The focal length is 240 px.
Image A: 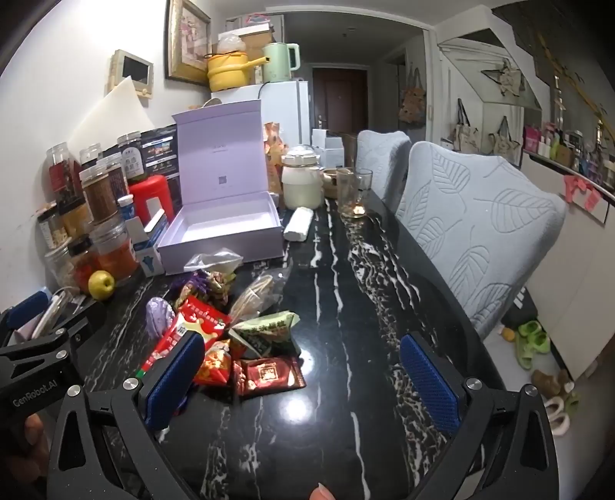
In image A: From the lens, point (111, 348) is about 23.8 cm away.
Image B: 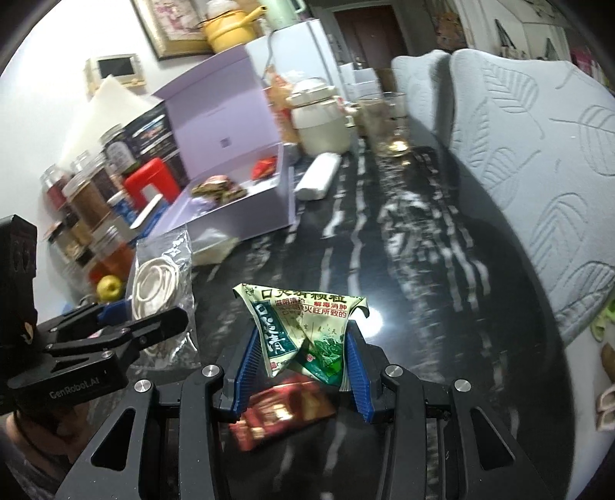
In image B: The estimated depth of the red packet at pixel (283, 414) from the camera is 13.9 cm.
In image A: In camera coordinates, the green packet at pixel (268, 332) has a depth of 22.7 cm.
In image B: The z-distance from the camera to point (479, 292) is 15.5 cm.
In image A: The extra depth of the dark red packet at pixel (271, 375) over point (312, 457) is 6.4 cm.
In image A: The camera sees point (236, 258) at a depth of 34.8 cm.
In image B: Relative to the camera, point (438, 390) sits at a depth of 6.5 cm.
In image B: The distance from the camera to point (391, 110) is 29.8 cm.
